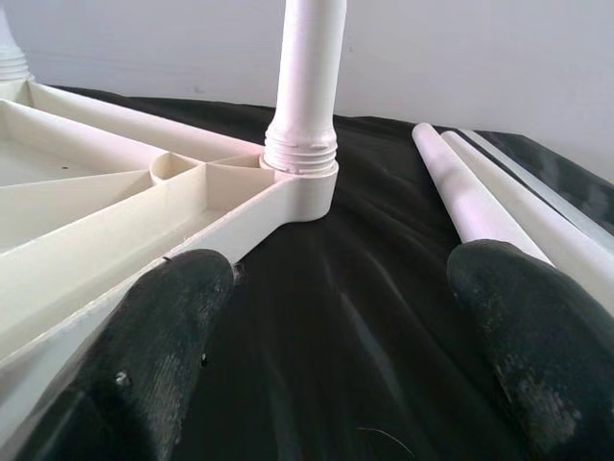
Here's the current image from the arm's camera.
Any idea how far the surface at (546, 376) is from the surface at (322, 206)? 194 millimeters
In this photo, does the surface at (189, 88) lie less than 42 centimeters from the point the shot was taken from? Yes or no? no
